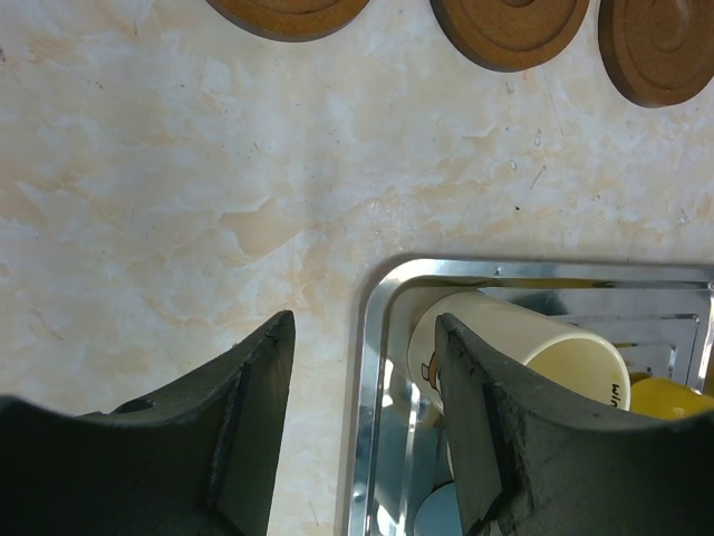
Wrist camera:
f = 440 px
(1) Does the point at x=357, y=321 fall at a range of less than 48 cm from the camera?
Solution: yep
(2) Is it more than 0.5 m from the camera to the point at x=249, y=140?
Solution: nope
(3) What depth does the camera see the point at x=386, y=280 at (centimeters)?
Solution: 25.8
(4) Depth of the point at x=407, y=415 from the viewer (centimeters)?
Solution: 29.0
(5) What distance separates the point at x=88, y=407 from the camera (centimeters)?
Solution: 22.6
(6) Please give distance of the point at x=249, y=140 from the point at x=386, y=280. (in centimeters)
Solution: 10.9
